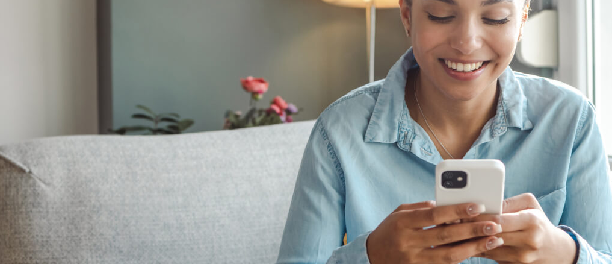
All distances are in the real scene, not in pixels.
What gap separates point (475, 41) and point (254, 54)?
65.6 inches

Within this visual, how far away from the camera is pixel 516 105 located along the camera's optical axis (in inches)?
32.2

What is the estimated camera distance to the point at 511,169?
80cm

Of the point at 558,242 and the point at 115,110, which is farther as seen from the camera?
the point at 115,110

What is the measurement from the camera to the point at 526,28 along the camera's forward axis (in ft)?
4.02

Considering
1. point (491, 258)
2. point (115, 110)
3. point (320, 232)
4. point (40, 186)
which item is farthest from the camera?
point (115, 110)

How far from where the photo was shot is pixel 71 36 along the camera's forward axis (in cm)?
217

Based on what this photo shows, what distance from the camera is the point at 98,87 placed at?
2.23 meters

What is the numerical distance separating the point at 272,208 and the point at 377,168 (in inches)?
15.6

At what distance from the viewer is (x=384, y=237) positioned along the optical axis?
67 cm

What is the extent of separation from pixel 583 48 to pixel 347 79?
936 mm

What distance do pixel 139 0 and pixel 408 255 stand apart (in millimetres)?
1678

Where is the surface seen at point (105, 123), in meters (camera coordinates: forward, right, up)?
(2.19, -0.66, 0.03)

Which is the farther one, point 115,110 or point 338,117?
point 115,110

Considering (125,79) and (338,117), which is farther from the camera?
(125,79)

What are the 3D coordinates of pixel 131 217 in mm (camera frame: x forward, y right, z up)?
(1099, -290, -141)

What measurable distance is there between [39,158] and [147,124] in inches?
42.6

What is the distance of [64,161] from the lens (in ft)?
3.60

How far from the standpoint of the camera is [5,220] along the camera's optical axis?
1.05 metres

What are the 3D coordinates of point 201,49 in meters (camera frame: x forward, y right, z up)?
(2.20, -0.35, 0.28)

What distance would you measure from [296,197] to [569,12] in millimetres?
845

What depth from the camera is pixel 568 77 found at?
139cm

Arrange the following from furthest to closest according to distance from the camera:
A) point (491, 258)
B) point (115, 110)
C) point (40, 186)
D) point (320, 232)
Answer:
1. point (115, 110)
2. point (40, 186)
3. point (320, 232)
4. point (491, 258)
